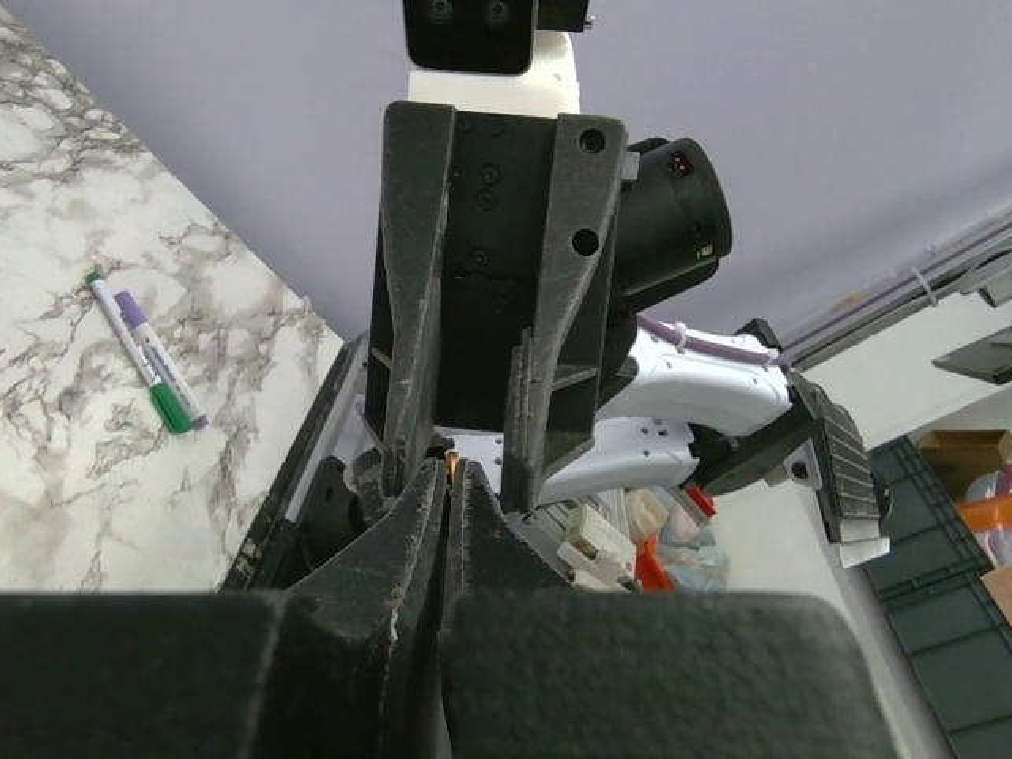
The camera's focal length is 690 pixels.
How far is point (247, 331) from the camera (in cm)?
64.2
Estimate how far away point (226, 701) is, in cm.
3.1
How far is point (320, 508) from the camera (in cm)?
58.5
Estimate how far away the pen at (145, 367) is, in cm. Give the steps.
Physical size ≈ 14.1 cm
Endpoints: (91, 274), (183, 431)
Apparent size = sqrt((183 - 91)^2 + (431 - 274)^2) = 182 px
Depth = focal length * physical size / apparent size = 690 * 14.1 / 182 = 53.5 cm
